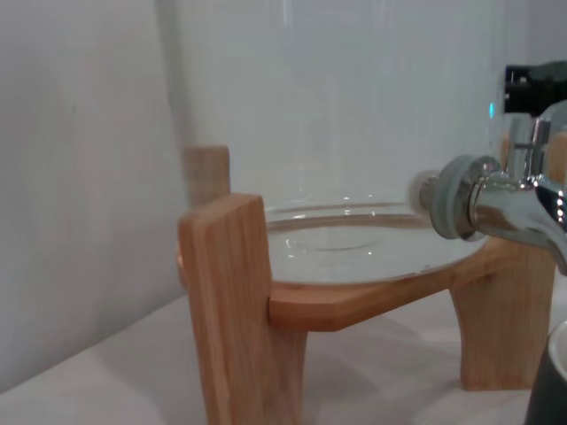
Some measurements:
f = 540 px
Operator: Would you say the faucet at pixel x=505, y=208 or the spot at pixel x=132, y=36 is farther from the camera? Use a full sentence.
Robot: Comparing the spot at pixel x=132, y=36 and the faucet at pixel x=505, y=208, the more distant object is the spot at pixel x=132, y=36.
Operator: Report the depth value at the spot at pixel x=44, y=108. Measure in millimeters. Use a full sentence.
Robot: The depth of the spot at pixel x=44, y=108 is 349 mm.
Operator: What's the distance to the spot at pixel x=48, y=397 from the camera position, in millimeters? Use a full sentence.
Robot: The spot at pixel x=48, y=397 lies at roughly 335 mm from the camera.
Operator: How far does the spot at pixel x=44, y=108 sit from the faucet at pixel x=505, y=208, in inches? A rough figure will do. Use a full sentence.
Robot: The segment joining the faucet at pixel x=505, y=208 and the spot at pixel x=44, y=108 has a length of 11 in.
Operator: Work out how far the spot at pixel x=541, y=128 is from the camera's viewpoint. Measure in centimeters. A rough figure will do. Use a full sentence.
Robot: Looking through the camera, the spot at pixel x=541, y=128 is about 18 cm away.
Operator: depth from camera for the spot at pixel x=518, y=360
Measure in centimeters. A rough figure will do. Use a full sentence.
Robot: The distance between the lens and the spot at pixel x=518, y=360 is 29 cm.
